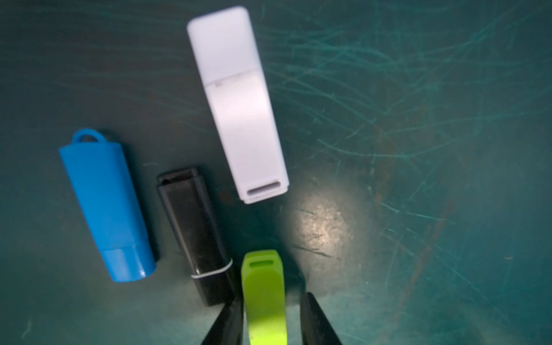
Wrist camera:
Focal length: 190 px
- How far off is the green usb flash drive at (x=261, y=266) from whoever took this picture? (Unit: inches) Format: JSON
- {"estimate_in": 3.1}
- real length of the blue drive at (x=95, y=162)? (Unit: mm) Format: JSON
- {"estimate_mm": 58}
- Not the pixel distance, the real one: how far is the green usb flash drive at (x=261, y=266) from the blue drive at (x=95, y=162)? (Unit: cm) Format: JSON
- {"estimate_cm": 7.1}
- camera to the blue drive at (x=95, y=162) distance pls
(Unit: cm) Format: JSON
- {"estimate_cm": 6.7}
